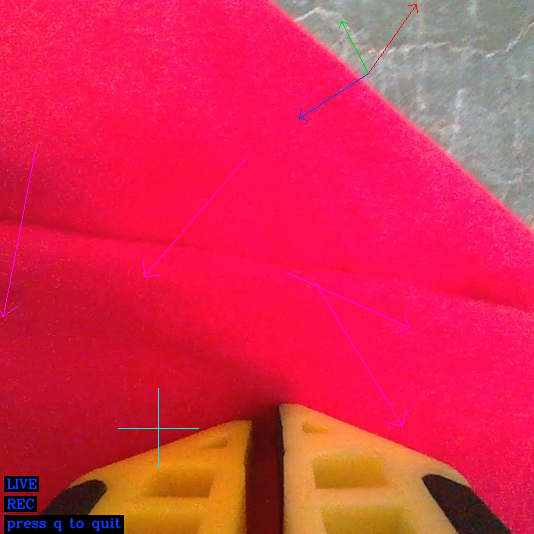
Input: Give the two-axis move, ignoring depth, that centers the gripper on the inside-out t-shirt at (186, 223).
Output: 1.4 cm left, 4.5 cm up
